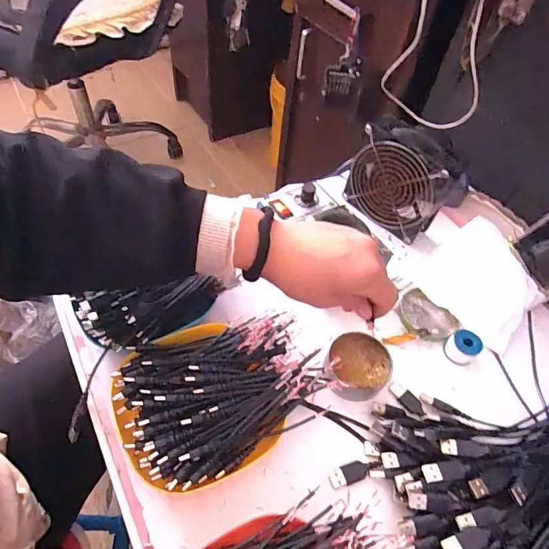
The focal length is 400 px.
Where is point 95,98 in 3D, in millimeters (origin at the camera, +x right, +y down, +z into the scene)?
(-553, -540, 1216)

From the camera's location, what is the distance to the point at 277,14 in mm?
954

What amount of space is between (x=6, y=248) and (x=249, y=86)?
42.52 inches

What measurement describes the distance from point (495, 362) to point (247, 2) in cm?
93.8

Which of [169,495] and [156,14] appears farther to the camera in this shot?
[156,14]

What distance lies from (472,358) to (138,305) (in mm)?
351

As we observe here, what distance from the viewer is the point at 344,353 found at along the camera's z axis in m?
0.404

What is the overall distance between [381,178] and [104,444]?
0.424 m

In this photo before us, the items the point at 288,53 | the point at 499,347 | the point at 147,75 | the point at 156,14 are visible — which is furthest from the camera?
the point at 147,75

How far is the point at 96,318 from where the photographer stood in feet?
1.177

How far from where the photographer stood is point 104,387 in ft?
1.162

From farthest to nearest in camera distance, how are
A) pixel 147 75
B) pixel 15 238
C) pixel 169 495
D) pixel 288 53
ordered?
pixel 147 75
pixel 288 53
pixel 169 495
pixel 15 238

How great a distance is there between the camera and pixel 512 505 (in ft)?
1.018

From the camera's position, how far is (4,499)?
0.306 metres

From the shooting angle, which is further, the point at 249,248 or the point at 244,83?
the point at 244,83

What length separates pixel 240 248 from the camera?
310 millimetres

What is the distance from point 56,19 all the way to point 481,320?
0.939 m

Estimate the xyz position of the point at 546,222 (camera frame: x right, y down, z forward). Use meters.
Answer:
(0.319, -0.060, 0.487)

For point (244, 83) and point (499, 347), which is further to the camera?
point (244, 83)

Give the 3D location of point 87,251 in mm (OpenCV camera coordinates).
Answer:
(-151, -18, 312)

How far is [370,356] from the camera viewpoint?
40.5cm

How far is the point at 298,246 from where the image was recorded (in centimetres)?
29.9

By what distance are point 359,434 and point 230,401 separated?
12.8 cm
